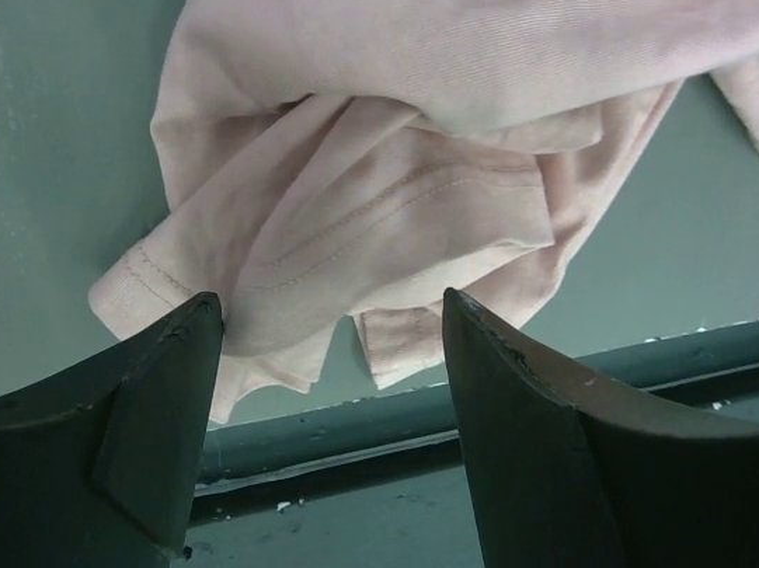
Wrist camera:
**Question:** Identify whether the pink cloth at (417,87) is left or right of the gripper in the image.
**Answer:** Right

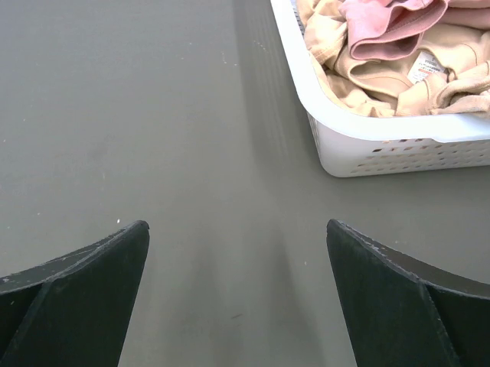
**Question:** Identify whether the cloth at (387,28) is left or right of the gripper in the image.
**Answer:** Right

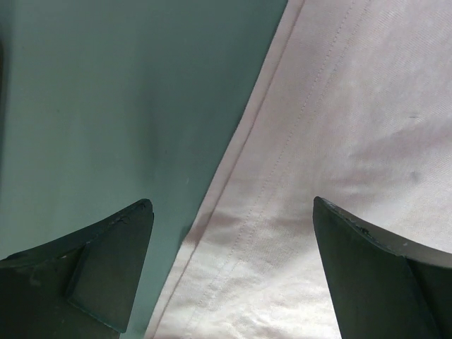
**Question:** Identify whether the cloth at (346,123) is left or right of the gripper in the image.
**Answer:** Right

